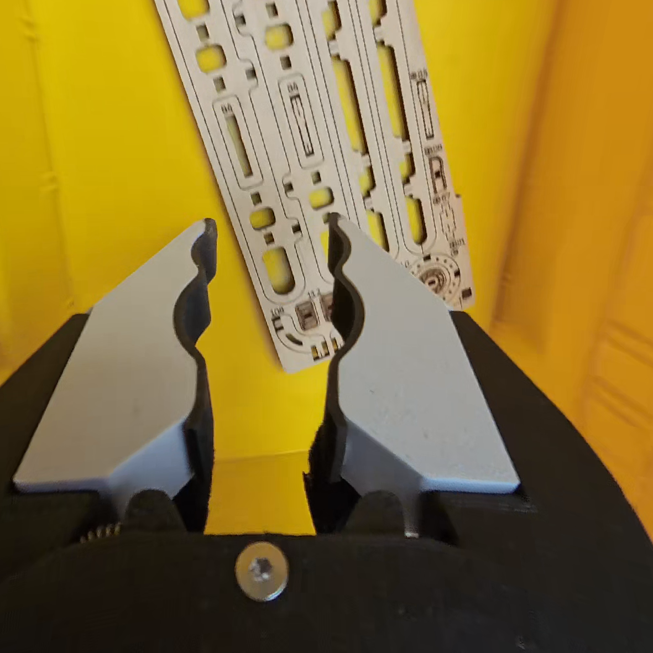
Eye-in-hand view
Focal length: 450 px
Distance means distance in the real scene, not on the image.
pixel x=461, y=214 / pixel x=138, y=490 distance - 16.1 centimetres.
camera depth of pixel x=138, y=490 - 6.7 centimetres.
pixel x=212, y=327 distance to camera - 17.9 centimetres.
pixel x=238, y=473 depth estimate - 20.7 centimetres.
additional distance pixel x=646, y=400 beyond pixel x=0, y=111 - 6.5 centimetres.
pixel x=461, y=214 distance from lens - 18.6 centimetres.
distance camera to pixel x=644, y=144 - 14.5 centimetres.
